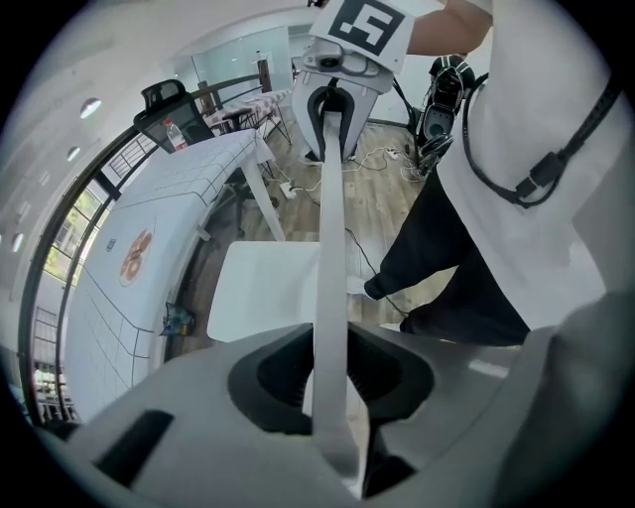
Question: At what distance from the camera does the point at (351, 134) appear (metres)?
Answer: Roughly 0.159 m

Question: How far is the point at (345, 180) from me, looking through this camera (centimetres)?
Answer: Roughly 143.4 cm

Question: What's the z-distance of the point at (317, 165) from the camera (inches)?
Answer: Roughly 61.8 in

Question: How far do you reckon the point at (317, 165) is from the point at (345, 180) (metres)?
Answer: Roughly 0.409 m

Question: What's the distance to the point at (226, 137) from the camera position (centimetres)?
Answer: Roughly 43.0 cm

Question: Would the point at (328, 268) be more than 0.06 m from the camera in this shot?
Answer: Yes

